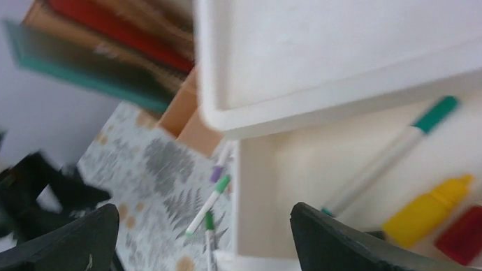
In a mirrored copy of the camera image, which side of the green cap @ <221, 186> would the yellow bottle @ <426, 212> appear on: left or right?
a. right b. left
b
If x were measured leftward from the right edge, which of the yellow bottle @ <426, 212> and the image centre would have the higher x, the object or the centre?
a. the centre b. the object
a
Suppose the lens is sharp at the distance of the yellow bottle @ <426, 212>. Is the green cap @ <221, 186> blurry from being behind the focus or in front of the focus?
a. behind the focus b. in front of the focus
a
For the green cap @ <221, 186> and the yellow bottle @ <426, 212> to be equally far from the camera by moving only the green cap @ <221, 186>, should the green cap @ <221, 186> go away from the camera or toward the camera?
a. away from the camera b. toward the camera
b
